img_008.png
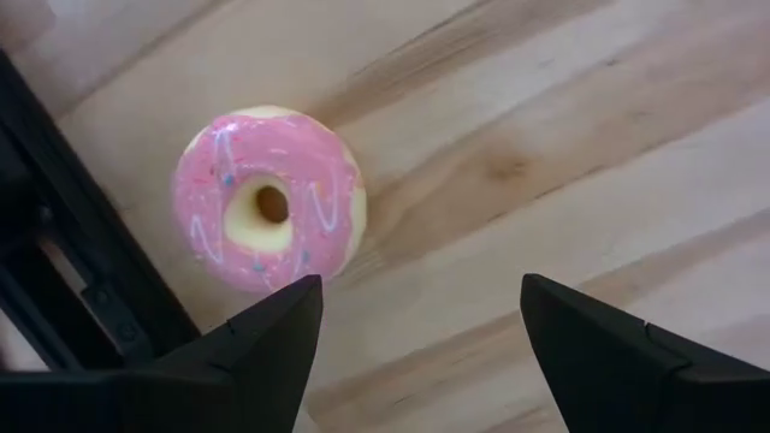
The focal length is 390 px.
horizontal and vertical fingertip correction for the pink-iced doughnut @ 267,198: Left by 6 cm; up by 1 cm.
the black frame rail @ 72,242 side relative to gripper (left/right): Left.
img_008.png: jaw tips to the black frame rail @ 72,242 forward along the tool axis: 7 cm.
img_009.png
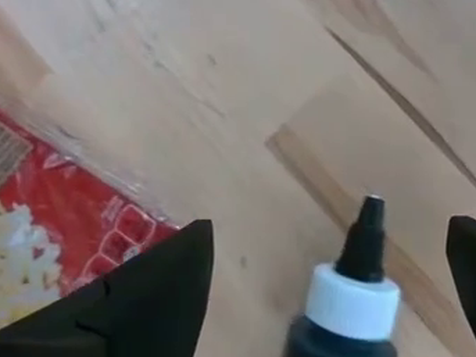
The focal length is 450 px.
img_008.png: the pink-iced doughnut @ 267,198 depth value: 16 cm.
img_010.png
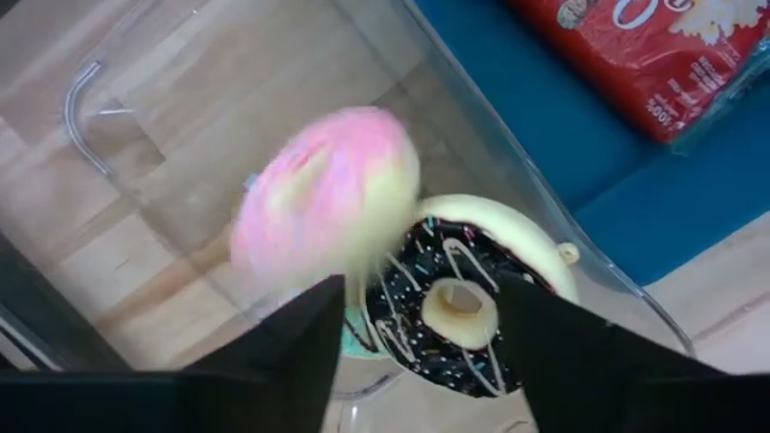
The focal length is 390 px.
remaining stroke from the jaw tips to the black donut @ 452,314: 3 cm.
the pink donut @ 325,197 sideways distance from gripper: Left by 3 cm.
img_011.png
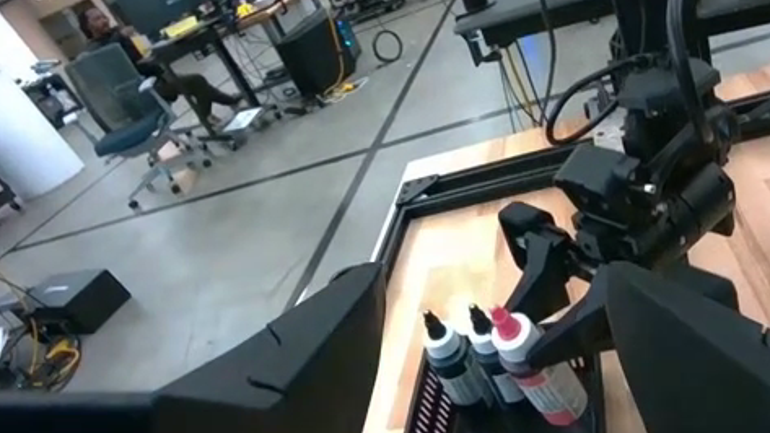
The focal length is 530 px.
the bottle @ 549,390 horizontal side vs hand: Right.
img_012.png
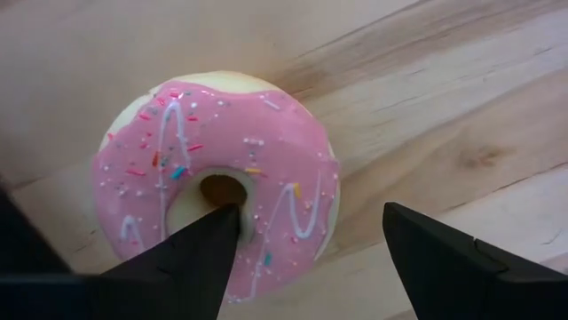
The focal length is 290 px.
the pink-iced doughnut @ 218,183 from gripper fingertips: 4 cm.
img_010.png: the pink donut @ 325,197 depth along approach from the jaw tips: 2 cm.
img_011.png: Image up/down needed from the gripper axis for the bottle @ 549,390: Down.
